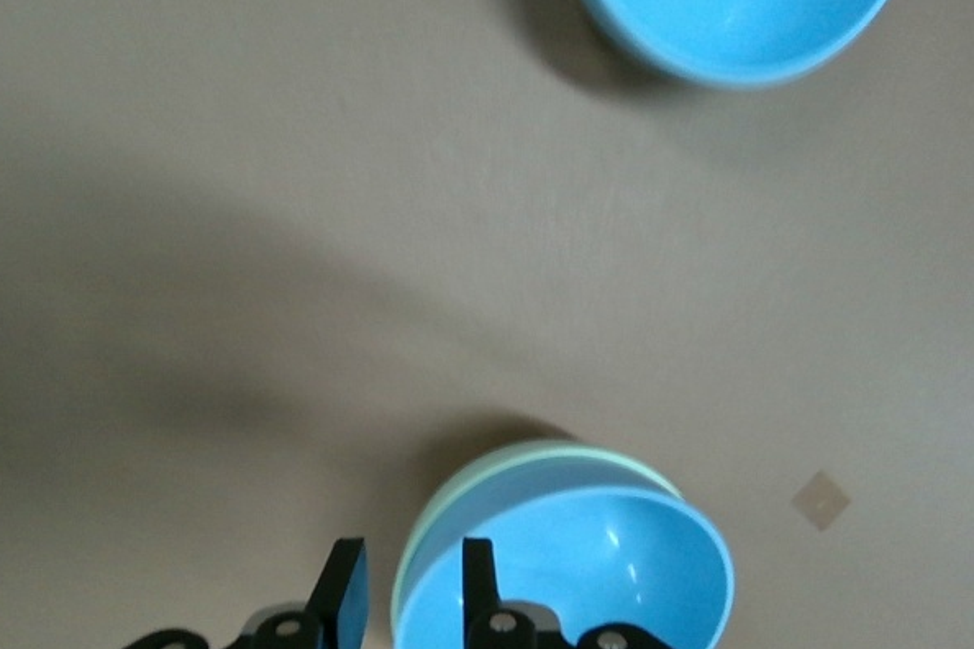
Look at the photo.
What distance is the green bowl near (459, 485) from the robot's fingertips?
3.2in.

